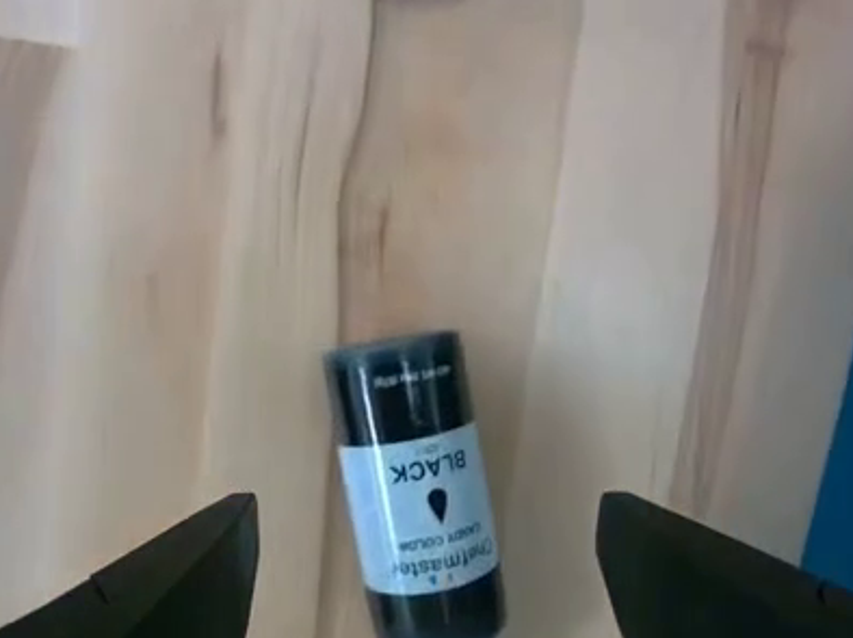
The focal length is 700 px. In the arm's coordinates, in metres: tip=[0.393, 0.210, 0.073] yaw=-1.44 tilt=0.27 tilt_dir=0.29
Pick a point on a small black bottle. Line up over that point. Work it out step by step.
Small black bottle: at (423, 520)
Spot straight below the gripper: (422, 458)
Offset right in the image ≈ 0.000 m
Offset up in the image ≈ -0.014 m
Image right, in the arm's axes = (cos(yaw), sin(yaw)) = (cos(-1.44), sin(-1.44)) = (0.130, -0.991)
Image up, in the arm's axes = (-sin(yaw), cos(yaw)) = (0.991, 0.130)
Move = offset right × image right + offset up × image up = 0.000 × (0.130, -0.991) + (-0.014) × (0.991, 0.130) = (-0.014, -0.002) m
Goal = tip + move = (0.393, 0.210) + (-0.014, -0.002) = (0.379, 0.208) m
Length of the move = √((-0.014)² + (-0.002)²) = 0.014 m
Lined up before moving (within 0.02 m)? 0.014 < 0.02, so yes
